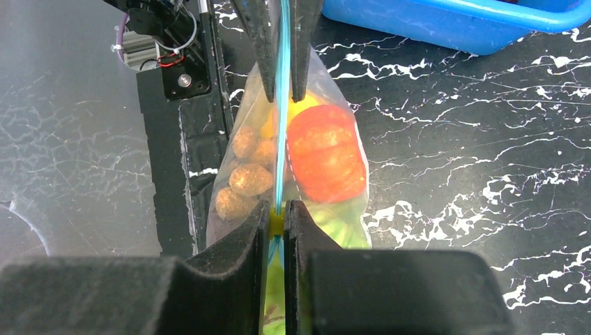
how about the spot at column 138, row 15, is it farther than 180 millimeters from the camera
Yes.
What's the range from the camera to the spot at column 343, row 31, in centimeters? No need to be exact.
The depth is 43 centimeters.
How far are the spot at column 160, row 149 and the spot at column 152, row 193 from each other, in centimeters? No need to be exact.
About 7 centimeters apart.
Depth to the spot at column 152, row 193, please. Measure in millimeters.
Estimated at 431 millimeters.
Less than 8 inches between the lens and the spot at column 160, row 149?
No.
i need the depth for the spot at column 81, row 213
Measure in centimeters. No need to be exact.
44 centimeters.
